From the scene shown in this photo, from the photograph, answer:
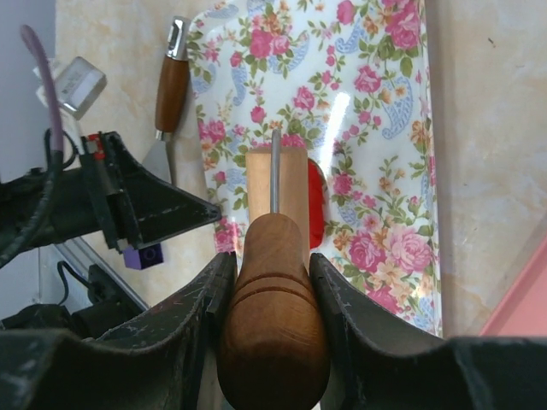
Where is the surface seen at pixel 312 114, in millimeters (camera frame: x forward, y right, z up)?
(286, 30, 70)

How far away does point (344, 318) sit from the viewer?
8.1cm

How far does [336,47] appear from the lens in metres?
0.26

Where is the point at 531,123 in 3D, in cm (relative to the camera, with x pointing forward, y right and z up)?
(20.0, 14.3, 4.5)

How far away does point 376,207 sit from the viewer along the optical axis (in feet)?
0.87

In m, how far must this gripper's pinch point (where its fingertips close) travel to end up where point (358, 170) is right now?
0.14

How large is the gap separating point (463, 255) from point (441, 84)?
109 millimetres

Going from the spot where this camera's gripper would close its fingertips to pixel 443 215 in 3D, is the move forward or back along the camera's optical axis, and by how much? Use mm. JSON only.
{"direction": "forward", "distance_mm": 89}

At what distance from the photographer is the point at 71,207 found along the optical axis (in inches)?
11.55

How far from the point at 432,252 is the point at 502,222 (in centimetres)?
4.7

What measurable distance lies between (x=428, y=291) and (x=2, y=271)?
775 mm

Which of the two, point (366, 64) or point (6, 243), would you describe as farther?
point (6, 243)

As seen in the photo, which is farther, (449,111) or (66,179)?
(66,179)

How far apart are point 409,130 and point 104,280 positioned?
1.642ft

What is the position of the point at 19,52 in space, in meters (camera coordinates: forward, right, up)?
(0.566, -0.386, 0.232)

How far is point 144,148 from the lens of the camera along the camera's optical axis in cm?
44.6

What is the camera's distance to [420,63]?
0.750 feet

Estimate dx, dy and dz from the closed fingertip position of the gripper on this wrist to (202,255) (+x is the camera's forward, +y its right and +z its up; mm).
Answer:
(264, -79, -35)

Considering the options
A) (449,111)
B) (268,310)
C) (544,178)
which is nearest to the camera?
(268,310)

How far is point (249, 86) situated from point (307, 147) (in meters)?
0.08

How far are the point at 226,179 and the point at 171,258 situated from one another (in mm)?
149

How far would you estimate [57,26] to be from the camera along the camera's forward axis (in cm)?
53.5

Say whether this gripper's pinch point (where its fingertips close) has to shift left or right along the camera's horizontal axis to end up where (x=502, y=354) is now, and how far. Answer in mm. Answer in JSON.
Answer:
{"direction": "right", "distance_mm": 21}

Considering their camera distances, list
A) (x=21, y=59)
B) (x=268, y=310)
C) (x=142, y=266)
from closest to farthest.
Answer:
(x=268, y=310) < (x=142, y=266) < (x=21, y=59)

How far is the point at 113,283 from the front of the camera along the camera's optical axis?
553 mm

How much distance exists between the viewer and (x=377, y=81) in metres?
0.25
